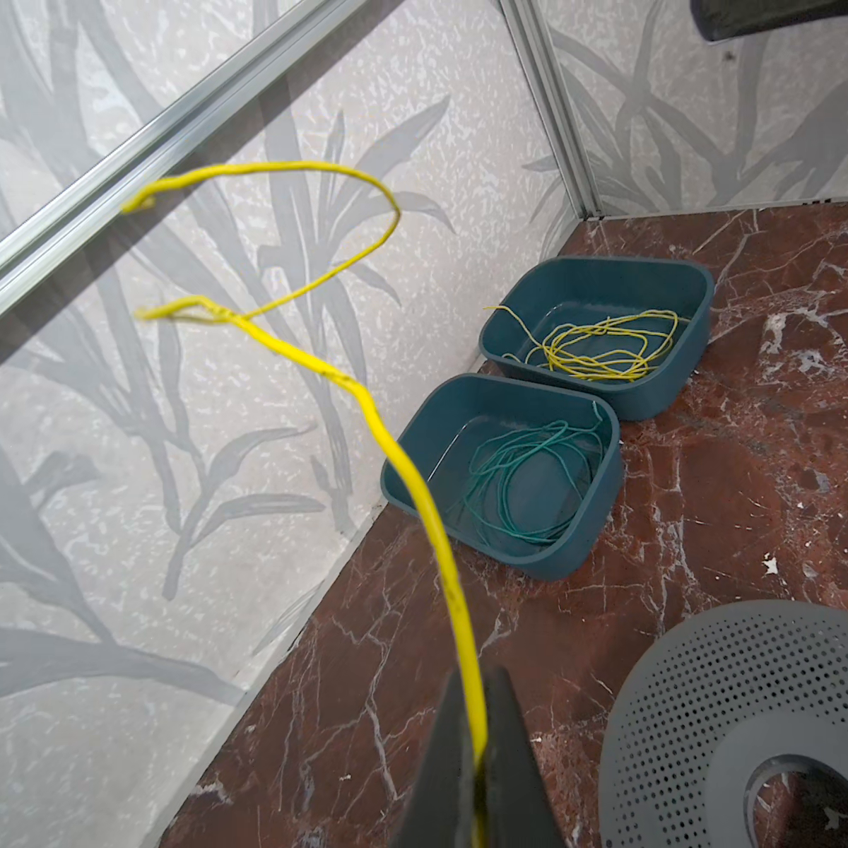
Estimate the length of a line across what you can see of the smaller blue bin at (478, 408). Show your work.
Physical size ~ 17.0 cm
Edge pixels: (470, 545), (548, 387)
Size in the image = sqrt((548 - 470)**2 + (545 - 387)**2) = 176 px
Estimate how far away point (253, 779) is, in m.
0.46
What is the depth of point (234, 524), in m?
0.51
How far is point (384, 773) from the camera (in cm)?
39.9
